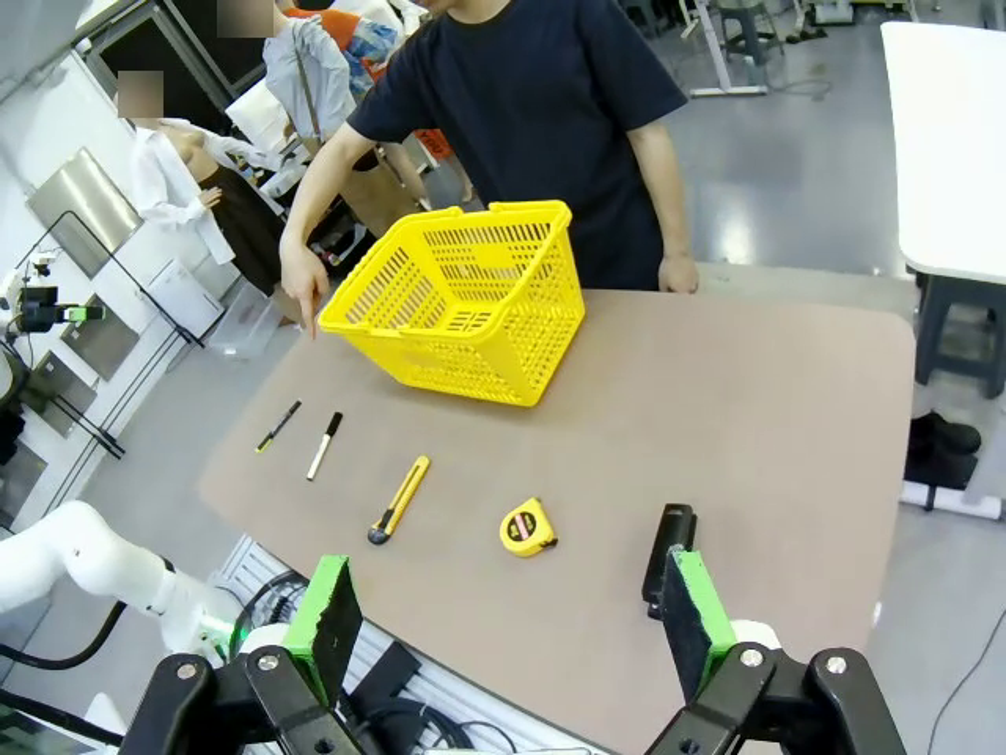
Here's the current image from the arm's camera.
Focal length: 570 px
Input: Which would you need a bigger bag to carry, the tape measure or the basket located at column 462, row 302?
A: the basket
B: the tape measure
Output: A
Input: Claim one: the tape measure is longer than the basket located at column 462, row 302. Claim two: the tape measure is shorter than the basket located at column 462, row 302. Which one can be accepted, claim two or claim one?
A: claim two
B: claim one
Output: A
